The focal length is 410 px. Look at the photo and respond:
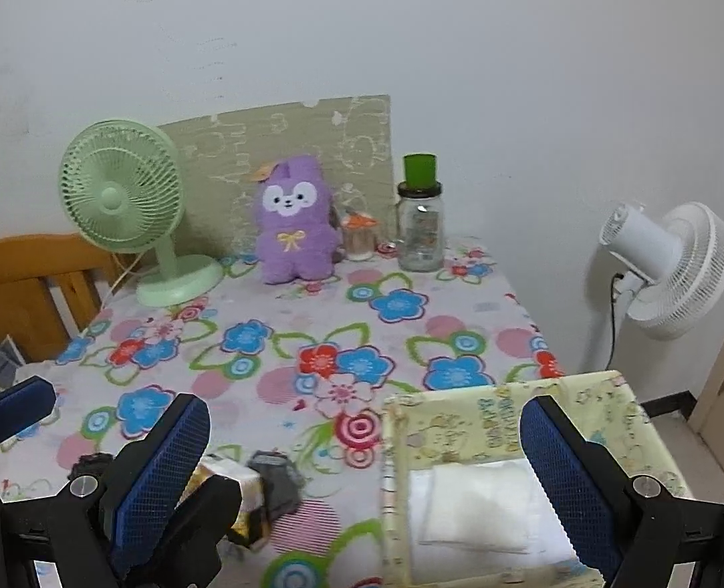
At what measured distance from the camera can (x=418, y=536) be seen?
273 millimetres

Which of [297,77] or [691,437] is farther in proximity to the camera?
[691,437]

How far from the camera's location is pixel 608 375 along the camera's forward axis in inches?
11.11

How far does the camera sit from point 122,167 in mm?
482

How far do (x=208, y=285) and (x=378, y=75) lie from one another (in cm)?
46.7

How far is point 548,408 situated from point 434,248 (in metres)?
0.56

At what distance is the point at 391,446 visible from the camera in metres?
0.25

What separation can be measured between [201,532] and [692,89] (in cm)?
106.1

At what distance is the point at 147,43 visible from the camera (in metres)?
0.58

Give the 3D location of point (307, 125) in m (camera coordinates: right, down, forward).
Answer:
(-0.097, -0.298, 0.681)

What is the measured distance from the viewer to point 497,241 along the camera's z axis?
2.594 feet

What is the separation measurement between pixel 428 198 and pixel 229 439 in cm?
43.7

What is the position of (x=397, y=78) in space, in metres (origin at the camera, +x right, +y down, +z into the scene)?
(0.061, -0.372, 0.641)

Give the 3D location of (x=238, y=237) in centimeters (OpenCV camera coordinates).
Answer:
(-24.3, -11.0, 78.0)

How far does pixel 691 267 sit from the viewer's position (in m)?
0.55

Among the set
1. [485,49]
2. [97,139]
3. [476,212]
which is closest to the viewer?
[97,139]

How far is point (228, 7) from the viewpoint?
0.56 meters

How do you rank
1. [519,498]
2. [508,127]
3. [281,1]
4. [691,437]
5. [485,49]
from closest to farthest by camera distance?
[519,498] < [281,1] < [485,49] < [508,127] < [691,437]

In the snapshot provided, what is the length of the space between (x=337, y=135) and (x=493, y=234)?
14.01 inches

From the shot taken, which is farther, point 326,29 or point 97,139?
point 326,29

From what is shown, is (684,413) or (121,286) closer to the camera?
(121,286)

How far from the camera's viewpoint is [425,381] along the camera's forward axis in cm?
44.1

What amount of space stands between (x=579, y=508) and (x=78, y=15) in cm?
96.0
